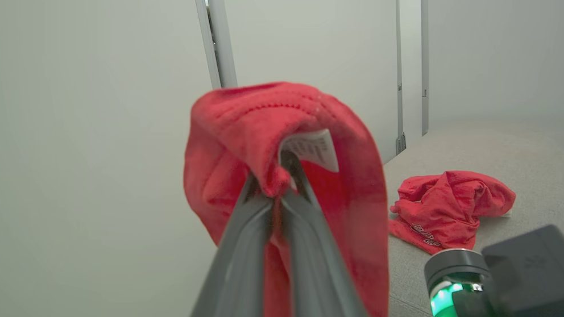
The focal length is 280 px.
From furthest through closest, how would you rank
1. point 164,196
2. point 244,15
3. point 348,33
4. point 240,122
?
point 348,33
point 244,15
point 164,196
point 240,122

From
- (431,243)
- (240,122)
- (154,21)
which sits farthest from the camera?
(154,21)

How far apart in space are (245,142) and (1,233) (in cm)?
57.0

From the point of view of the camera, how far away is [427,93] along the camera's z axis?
135.1 cm

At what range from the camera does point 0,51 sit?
0.391 m

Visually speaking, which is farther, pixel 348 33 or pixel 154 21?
pixel 348 33

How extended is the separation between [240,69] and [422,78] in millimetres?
1048

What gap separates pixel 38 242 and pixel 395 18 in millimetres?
1558

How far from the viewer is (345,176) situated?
10.7 cm

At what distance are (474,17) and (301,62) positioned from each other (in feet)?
2.672

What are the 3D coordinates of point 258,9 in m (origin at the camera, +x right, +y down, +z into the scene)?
(-0.062, -0.406, 0.725)

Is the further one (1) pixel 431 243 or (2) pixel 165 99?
(2) pixel 165 99

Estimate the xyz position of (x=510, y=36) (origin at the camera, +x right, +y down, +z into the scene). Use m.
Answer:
(0.895, -0.475, 1.017)

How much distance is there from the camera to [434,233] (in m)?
0.448

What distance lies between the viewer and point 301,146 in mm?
98

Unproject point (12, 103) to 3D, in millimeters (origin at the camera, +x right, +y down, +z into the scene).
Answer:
(-423, -86, 414)

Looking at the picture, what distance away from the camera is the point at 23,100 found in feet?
1.386

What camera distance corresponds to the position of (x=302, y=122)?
0.279 feet

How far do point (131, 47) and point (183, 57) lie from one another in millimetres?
111

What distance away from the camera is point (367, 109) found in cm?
125.3

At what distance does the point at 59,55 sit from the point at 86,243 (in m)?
0.343

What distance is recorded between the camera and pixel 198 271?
716 millimetres

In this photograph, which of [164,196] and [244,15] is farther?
[244,15]
